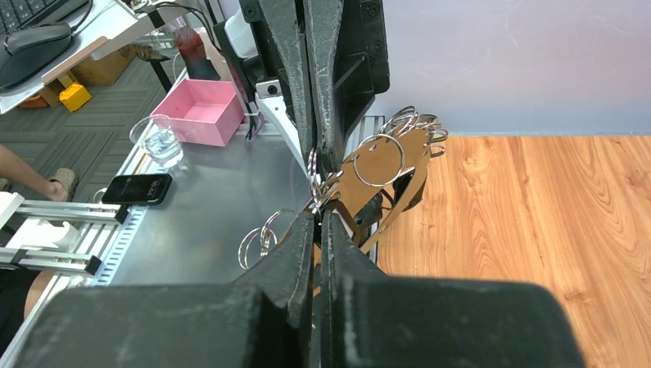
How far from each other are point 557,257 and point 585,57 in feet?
1.15

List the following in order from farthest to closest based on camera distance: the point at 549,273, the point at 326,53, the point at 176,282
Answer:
the point at 176,282 → the point at 549,273 → the point at 326,53

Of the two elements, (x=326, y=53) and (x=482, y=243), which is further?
(x=482, y=243)

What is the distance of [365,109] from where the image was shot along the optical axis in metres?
0.19

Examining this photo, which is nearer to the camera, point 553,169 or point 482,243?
point 482,243

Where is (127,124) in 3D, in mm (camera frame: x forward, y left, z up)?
(2281, 1314, 394)

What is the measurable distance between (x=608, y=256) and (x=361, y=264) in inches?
24.33

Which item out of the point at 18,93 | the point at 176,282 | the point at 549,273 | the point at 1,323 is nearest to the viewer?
the point at 18,93

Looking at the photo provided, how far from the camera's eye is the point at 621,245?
0.54 metres

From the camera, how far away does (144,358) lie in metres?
0.03

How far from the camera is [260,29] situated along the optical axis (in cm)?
18.9

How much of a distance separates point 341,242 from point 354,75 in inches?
4.18

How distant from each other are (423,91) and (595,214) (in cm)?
36.5

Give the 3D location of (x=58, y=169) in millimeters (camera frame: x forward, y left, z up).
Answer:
(1990, 1555, 84)

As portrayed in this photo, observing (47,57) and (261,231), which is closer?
(47,57)

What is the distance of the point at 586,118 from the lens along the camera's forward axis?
0.70 metres

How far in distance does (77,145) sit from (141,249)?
80.12 inches

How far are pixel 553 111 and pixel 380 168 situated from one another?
0.72 meters

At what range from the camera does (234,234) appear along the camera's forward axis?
65.0 cm

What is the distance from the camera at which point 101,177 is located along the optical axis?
199.7 centimetres

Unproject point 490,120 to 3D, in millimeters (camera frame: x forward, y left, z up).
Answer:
(744, -347, 134)

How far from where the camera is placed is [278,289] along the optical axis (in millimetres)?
73

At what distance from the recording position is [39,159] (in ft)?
7.20
